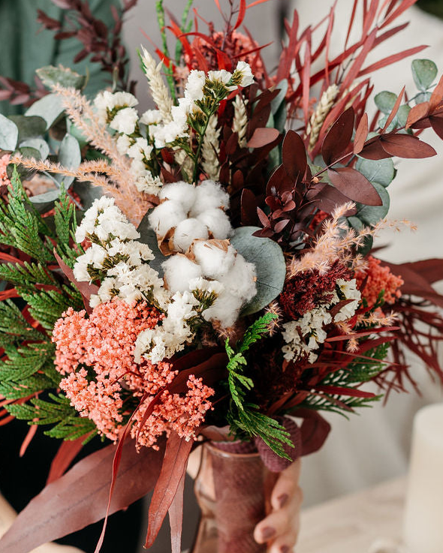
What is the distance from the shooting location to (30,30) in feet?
3.44

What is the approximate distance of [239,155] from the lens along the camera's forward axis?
46 centimetres

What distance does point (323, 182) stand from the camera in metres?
0.44

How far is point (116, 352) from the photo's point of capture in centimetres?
40

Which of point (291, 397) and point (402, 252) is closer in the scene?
point (291, 397)

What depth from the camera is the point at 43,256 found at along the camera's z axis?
0.44 m

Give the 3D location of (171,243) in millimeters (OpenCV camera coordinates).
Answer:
(-24, -16, 427)

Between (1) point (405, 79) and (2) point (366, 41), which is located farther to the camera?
(1) point (405, 79)

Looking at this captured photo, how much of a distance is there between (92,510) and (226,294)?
0.49ft

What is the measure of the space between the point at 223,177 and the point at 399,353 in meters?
0.18

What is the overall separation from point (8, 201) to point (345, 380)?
0.68 ft

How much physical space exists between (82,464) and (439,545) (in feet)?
1.35

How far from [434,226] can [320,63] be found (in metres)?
0.34

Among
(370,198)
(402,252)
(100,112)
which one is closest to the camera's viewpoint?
(370,198)

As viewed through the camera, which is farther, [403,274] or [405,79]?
[405,79]

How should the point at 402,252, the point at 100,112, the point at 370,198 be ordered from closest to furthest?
the point at 370,198
the point at 100,112
the point at 402,252

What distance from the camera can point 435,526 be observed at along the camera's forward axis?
76cm

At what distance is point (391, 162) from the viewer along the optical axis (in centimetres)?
43

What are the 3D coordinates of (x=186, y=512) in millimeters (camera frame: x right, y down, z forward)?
(-42, 285, 1050)

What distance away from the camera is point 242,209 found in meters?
0.44

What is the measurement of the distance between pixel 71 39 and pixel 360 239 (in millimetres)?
725

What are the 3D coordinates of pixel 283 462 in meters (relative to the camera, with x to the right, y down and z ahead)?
(0.03, 0.10, 0.49)

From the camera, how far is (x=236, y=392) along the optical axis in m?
0.43
